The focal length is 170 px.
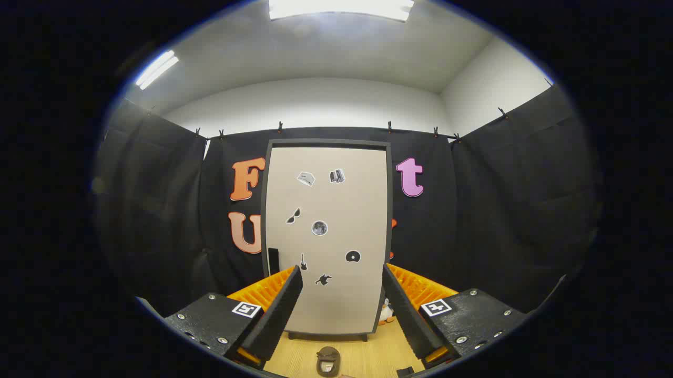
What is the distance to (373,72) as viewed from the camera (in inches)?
56.63

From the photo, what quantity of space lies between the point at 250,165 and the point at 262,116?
774mm

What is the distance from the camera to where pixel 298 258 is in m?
0.437

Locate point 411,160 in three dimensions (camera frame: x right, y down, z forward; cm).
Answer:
(45.4, -26.4, 102.8)

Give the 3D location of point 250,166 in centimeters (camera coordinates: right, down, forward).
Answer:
(-60.3, -22.6, 101.2)

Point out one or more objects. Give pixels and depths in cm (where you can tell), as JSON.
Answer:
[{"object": "shoe cabinet", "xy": [327, 210], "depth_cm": 45.6}, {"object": "small black handle", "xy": [273, 260], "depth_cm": 41.8}, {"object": "dark brown shoe", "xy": [328, 360]}]

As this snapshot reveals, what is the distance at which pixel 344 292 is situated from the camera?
431 millimetres

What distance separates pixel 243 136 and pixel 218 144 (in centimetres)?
24.1

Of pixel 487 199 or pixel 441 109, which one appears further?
pixel 441 109

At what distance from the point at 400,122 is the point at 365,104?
398mm

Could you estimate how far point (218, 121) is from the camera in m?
1.351

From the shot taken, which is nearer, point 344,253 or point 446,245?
point 344,253

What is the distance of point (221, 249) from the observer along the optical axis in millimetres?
890

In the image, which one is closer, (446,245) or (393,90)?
(446,245)

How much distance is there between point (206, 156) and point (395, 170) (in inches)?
54.74

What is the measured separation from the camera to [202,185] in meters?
0.946

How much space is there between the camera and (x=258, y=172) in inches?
39.40

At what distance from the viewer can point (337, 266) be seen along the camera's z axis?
1.442ft
